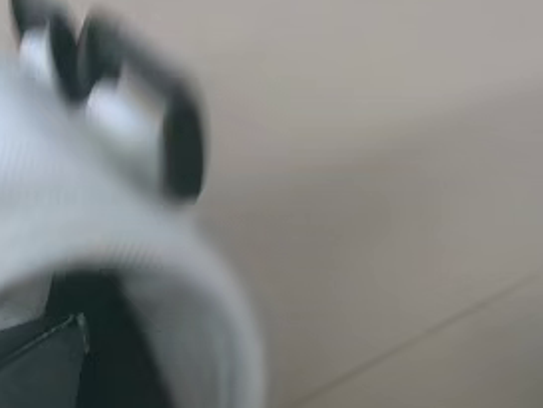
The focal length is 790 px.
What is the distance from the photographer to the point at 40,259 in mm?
96

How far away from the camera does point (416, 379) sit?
6.12 inches

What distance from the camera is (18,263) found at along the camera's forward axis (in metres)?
0.094

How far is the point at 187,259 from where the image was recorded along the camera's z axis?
10.3cm

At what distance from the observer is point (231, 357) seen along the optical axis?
11.2 cm

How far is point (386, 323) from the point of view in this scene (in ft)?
0.536

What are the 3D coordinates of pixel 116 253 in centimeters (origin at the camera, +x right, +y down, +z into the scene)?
(-1.9, 0.6, 9.8)

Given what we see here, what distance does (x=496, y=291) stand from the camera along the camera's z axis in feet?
0.548

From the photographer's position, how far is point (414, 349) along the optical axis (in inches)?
6.33

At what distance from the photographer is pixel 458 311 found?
165 millimetres

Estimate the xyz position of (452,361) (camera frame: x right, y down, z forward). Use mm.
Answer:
(37, 32, 157)
